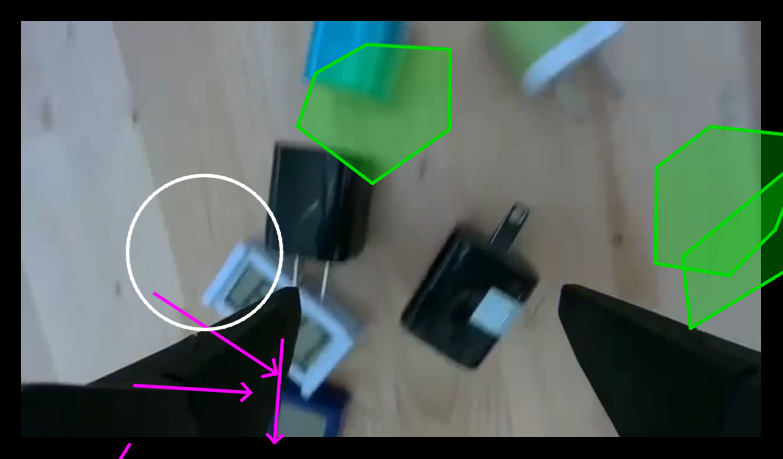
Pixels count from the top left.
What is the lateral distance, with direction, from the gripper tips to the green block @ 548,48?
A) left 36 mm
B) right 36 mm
B) right 36 mm
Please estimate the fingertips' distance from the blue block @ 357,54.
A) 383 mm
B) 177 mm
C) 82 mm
C) 82 mm
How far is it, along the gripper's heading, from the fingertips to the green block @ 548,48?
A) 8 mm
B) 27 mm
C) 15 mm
B) 27 mm
